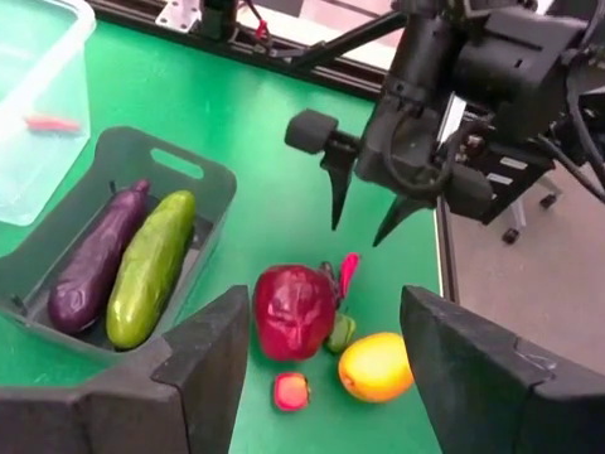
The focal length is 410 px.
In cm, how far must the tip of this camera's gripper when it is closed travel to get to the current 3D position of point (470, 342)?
4.3

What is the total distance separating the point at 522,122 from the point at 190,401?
0.942ft

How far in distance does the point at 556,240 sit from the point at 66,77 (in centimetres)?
202.4

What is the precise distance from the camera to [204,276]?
0.409 metres

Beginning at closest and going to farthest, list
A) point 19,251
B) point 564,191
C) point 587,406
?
point 587,406 < point 19,251 < point 564,191

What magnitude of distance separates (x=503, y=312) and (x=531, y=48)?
4.878 ft

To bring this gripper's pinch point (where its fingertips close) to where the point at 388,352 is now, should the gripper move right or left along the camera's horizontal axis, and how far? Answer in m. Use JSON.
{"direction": "right", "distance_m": 0.067}

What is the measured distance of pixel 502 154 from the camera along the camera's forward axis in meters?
0.698

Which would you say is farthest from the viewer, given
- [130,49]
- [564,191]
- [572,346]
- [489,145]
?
[564,191]

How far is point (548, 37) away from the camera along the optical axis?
0.259 metres

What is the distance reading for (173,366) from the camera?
63mm

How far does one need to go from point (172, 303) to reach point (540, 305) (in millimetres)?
1663

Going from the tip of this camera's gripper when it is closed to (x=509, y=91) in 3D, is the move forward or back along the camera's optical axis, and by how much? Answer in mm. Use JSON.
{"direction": "forward", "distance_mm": 163}

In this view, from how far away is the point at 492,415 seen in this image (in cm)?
6.6

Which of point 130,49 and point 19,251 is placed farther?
point 130,49

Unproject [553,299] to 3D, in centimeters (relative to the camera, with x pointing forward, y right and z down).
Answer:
(165.4, 100.7, 29.1)

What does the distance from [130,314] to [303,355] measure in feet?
0.475

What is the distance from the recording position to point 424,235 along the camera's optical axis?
0.521 meters

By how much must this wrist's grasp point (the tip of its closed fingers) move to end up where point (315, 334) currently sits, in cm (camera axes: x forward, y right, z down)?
(23.5, 0.4, 7.1)

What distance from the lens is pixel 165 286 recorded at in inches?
13.93

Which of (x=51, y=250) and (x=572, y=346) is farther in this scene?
(x=572, y=346)

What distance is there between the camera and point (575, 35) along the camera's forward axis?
0.255 m

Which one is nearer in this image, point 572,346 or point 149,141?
point 149,141

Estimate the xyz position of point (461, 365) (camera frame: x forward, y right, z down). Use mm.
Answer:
(75, 29, 25)

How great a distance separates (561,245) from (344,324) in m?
1.837

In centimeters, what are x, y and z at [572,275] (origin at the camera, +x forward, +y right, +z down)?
(175.9, 115.0, 20.7)

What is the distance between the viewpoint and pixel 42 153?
1.191 ft
